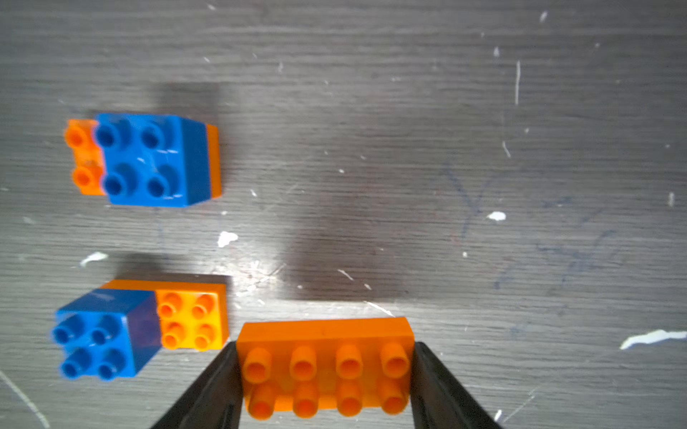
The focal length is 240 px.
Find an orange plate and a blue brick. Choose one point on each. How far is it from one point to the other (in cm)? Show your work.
Orange plate: at (313, 365), depth ≈ 7.9 cm
Blue brick: at (106, 333), depth ≈ 10.2 cm
Offset across the image ≈ 9.1 cm
Depth offset = 10.2 - 7.9 = 2.3 cm
Straight-line distance = √(offset across the image² + depth offset²) = √(9.1² + 2.3²) = 9.4 cm
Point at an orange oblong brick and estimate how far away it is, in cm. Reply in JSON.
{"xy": [87, 174], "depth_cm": 10.9}
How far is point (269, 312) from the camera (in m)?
0.133
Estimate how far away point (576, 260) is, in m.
0.120
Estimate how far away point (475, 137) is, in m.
0.110
